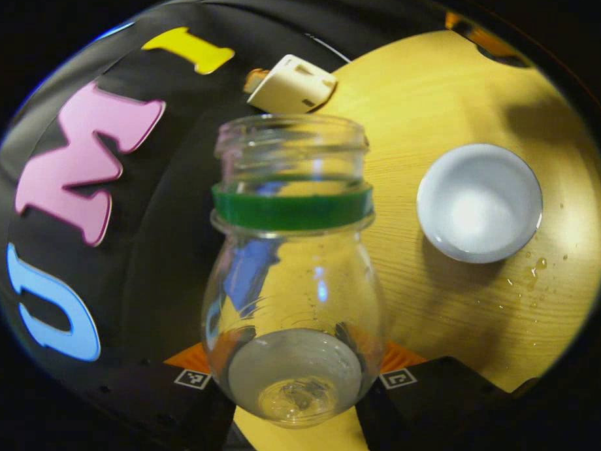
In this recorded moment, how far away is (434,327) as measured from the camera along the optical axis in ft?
0.45

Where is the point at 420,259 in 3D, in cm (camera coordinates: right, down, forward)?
(11.6, 3.6, 17.9)

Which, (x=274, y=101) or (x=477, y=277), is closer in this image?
(x=477, y=277)

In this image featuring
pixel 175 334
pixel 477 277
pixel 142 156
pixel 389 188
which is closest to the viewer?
pixel 477 277

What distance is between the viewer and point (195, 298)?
46.0 cm

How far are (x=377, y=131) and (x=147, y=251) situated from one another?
1.705ft

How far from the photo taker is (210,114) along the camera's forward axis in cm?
44.2

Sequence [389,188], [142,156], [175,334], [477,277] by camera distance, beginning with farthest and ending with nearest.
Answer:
[175,334] > [142,156] > [389,188] > [477,277]

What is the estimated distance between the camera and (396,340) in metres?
0.16

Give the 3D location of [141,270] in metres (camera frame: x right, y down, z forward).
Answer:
(-0.354, 0.110, 0.361)

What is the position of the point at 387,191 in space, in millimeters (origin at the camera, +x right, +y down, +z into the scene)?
(107, -47, 241)

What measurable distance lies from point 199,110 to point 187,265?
0.44 m

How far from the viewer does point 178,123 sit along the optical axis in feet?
1.27

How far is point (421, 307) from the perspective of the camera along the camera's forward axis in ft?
0.51

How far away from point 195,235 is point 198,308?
8.71 inches

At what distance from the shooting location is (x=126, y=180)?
0.32m

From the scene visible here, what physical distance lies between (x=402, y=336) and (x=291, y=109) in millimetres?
596

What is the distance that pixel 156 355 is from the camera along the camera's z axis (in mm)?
359

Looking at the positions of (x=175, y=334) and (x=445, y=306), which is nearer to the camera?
(x=445, y=306)

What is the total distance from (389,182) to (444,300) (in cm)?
17.0

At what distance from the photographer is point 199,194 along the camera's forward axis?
454mm

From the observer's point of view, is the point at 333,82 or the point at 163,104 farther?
the point at 333,82

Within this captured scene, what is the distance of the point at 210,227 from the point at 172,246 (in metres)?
0.11
